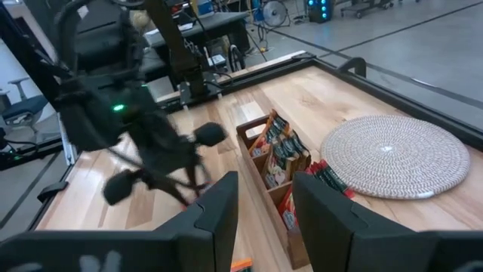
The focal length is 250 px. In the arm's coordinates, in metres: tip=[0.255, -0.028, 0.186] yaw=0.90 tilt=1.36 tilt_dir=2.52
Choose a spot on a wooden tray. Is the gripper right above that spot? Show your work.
Wooden tray: pixel (272, 196)
Spot straight below the gripper: below the image
Error right in the image ≈ -0.006 m
Error up in the image ≈ 0.144 m
Image right, in the arm's axes = (cos(yaw), sin(yaw)) = (cos(0.90), sin(0.90)) = (0.622, 0.783)
Image up, in the arm's axes = (-sin(yaw), cos(yaw)) = (-0.783, 0.622)
Move = error right × image right + error up × image up = -0.006 × (0.622, 0.783) + 0.144 × (-0.783, 0.622) = (-0.116, 0.085) m
New position = tip + move = (0.255, -0.028) + (-0.116, 0.085) = (0.139, 0.057) m
Distance to move = √((-0.116)² + 0.085²) = 0.144 m
Lined up (within 0.02 m)? 0.144 ≥ 0.02, so no
